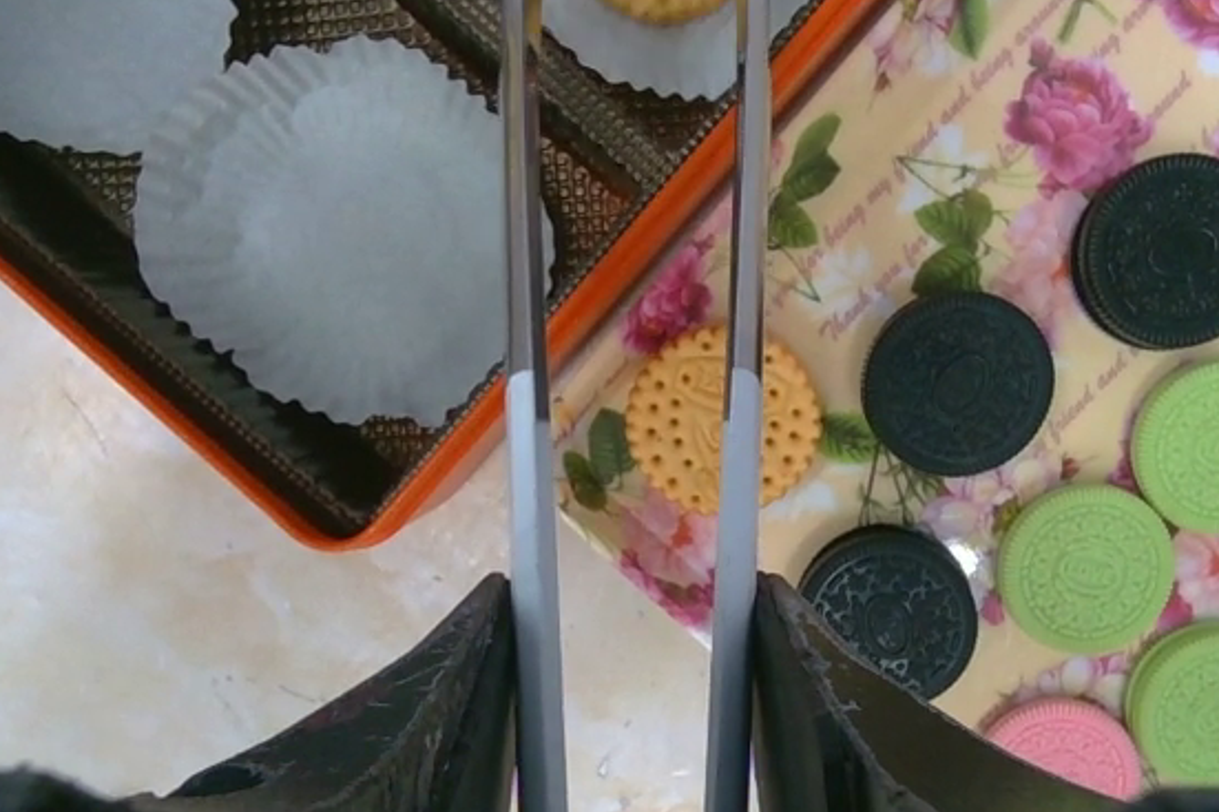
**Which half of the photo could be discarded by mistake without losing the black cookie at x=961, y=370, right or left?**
Left.

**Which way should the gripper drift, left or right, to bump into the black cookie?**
Right.

